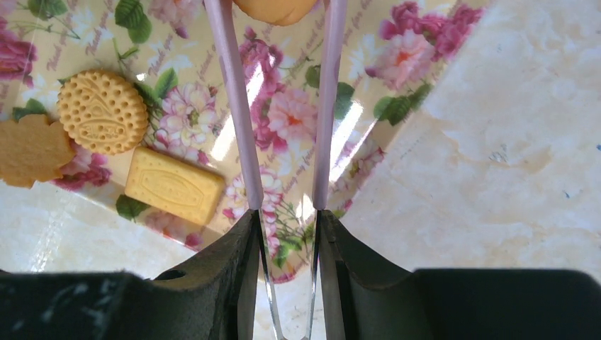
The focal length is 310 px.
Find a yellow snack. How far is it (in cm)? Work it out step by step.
Position in the image: (169, 184)
Opposite edges: (129, 170), (217, 203)
Size in pixels = √((217 − 129)² + (203 − 170)²) = 94 px
Real size ≈ 5.6 cm
Distance = focal length × real size ÷ size in pixels = 310 × 5.6 ÷ 94 = 18.5 cm
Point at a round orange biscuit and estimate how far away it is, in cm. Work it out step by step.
Position in the image: (103, 113)
Opposite edges: (58, 112), (146, 112)
Size in pixels = 146 − 58 = 88 px
Real size ≈ 4.9 cm
Distance = focal length × real size ÷ size in pixels = 310 × 4.9 ÷ 88 = 17.3 cm
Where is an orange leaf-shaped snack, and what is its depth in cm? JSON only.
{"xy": [36, 151], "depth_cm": 17.2}
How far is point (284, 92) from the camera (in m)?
0.175
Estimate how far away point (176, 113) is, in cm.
18.0
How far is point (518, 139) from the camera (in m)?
0.188
